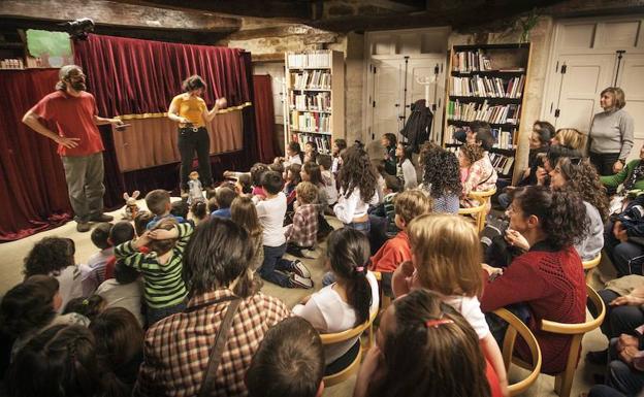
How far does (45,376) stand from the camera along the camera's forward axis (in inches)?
40.8

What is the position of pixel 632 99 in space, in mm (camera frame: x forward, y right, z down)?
(4520, 3651, -1166)

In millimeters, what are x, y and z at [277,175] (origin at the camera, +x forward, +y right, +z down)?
(3008, -352, -178)

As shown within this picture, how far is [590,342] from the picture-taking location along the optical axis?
244 centimetres

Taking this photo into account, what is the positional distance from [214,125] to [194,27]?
178 cm

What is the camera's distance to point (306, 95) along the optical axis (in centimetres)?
662

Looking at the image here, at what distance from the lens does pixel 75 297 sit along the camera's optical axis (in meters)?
2.13

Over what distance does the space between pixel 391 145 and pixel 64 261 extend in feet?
13.2

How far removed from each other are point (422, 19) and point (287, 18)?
1960mm

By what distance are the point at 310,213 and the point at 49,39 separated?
3.69 m

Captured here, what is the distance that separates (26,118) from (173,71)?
93.2 inches

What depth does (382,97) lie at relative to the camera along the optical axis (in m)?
6.62

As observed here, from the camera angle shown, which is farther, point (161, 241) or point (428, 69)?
point (428, 69)

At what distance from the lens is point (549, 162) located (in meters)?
3.64

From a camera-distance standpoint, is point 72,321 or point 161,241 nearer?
point 72,321

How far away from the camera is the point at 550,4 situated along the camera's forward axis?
4504 millimetres

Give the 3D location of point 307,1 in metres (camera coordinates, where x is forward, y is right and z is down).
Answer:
(5.32, -0.21, -2.73)

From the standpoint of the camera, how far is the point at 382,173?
17.8 feet

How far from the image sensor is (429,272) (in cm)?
152

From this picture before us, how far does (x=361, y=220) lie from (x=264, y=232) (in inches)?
31.2

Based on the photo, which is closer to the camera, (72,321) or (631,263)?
(72,321)

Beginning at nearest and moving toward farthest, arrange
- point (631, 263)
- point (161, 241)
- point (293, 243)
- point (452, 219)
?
point (452, 219)
point (161, 241)
point (631, 263)
point (293, 243)

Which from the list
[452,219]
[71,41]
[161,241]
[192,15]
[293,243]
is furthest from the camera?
[192,15]
